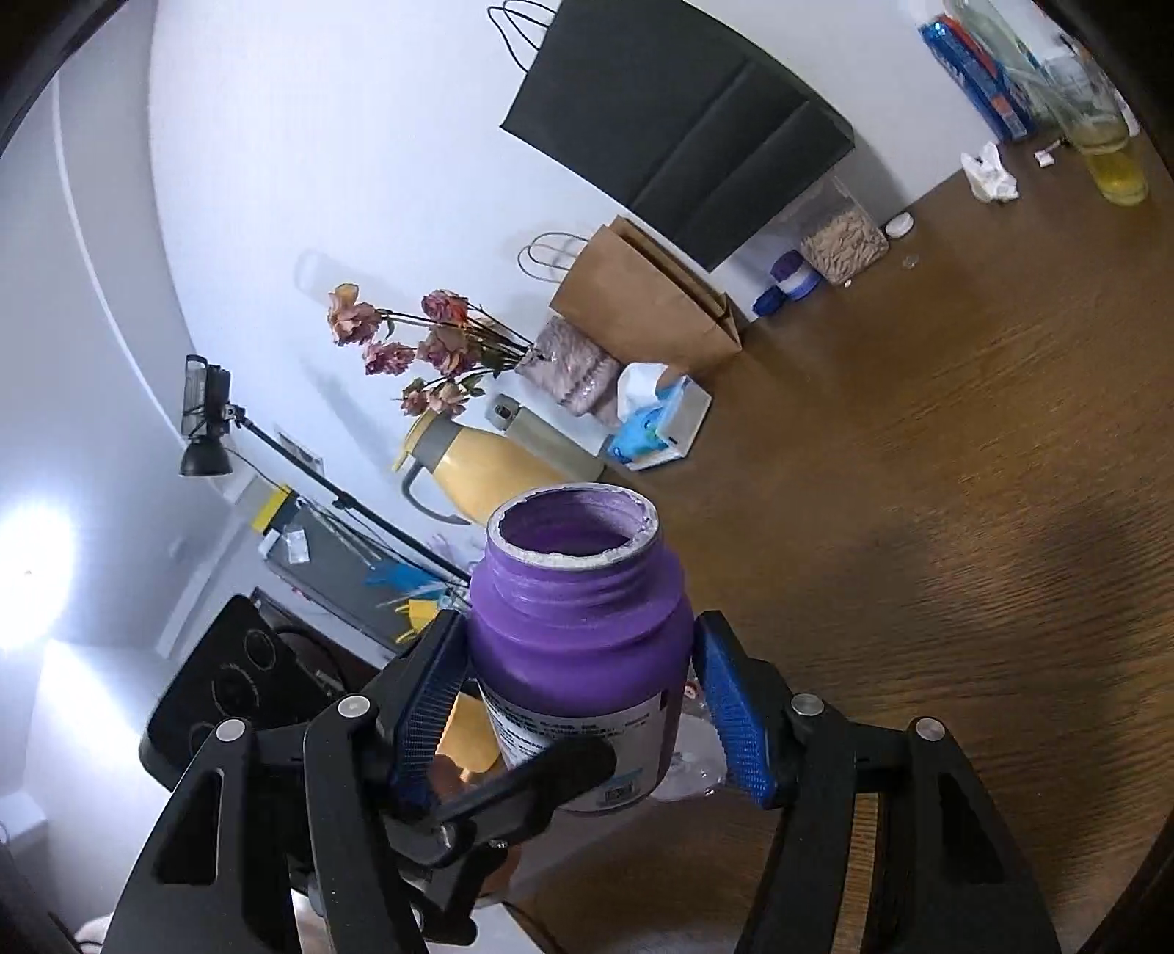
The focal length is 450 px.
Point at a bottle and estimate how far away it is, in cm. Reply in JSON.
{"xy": [580, 639], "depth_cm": 8.9}
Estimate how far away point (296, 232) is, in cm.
78.2
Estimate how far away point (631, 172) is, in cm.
40.3
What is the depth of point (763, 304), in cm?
55.8
